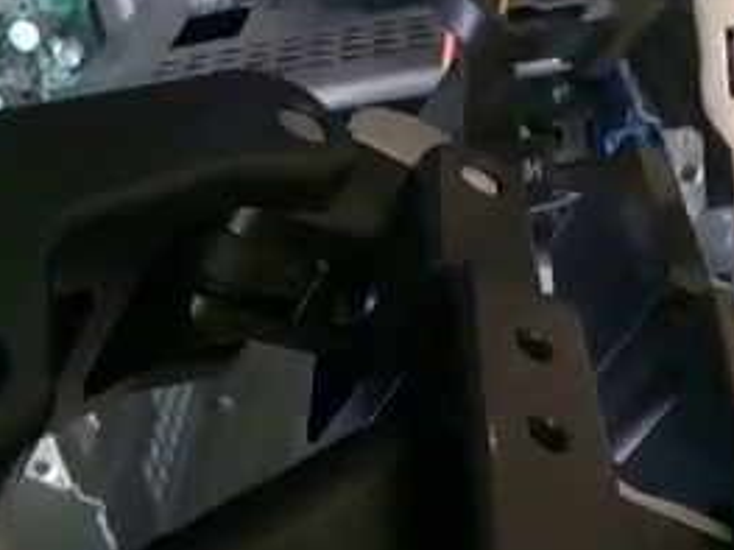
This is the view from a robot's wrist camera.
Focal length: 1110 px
the spot at (400, 182) depth from viewpoint ... 4.7 inches
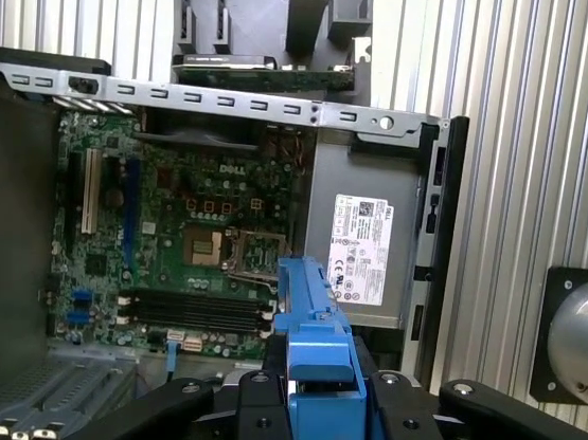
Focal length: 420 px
the spot at (412, 279) depth from viewpoint ... 11.8 inches
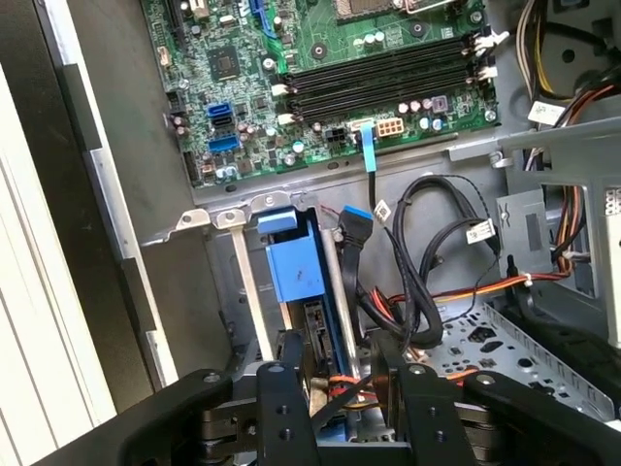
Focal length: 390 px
the spot at (144, 361) depth from viewpoint ... 6.3 inches
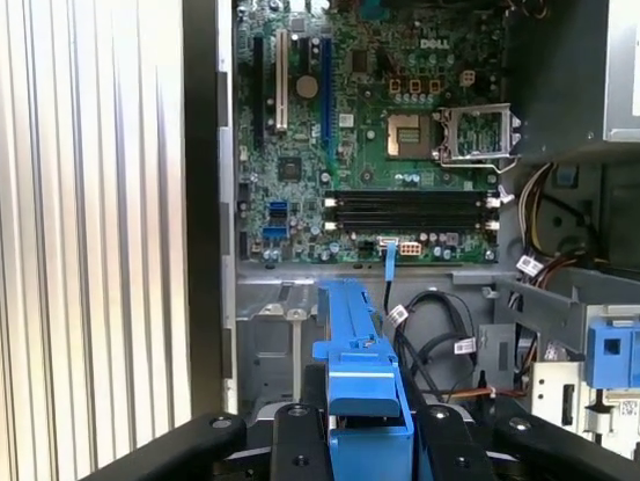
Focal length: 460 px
the spot at (144, 476) depth from viewpoint ... 3.4 inches
